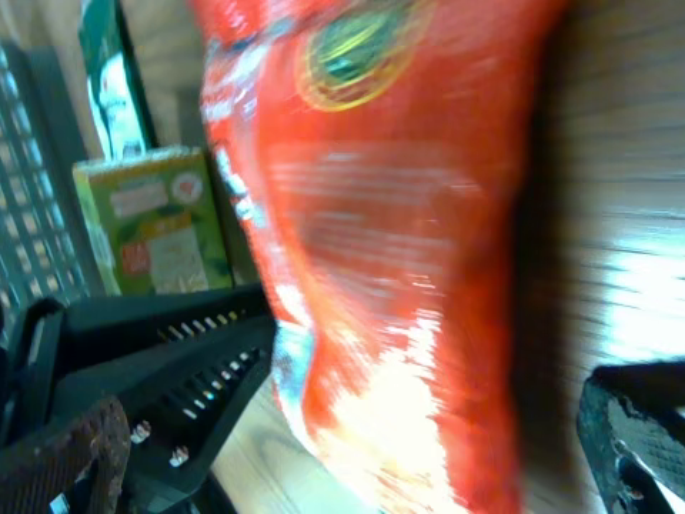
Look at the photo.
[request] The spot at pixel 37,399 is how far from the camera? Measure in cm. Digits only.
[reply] 15
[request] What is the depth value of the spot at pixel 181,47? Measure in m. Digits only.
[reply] 0.21
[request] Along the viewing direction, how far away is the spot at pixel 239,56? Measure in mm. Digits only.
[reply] 111
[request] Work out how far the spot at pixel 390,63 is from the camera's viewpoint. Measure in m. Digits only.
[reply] 0.08
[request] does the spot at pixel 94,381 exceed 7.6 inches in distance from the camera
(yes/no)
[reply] no
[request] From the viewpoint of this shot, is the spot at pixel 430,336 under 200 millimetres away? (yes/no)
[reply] yes
